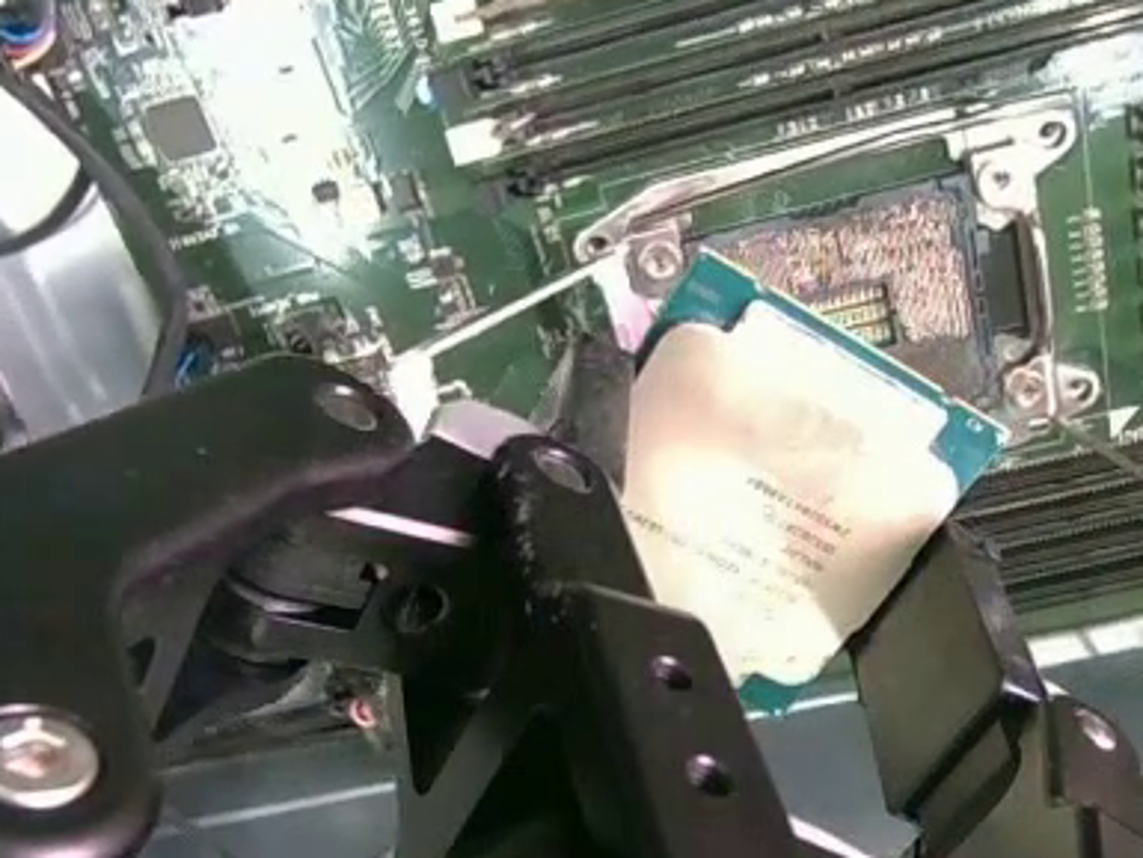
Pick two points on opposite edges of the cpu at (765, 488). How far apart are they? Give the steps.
Actual span: about 4.0 cm
Edge pixels: (631, 407), (903, 572)
Apparent span = sqrt((903 - 631)^2 + (572 - 407)^2) = 318 px
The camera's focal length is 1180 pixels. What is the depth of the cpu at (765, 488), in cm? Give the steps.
Distance from the camera = focal length * actual span / apparent span = 1180 * 4.0 / 318 = 14.8 cm
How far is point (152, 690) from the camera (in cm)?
8.8
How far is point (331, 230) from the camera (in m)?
0.245
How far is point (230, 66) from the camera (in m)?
0.229
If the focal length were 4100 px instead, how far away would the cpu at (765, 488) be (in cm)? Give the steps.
Distance from the camera = focal length * actual span / apparent span = 4100 * 4.0 / 318 = 51.6 cm
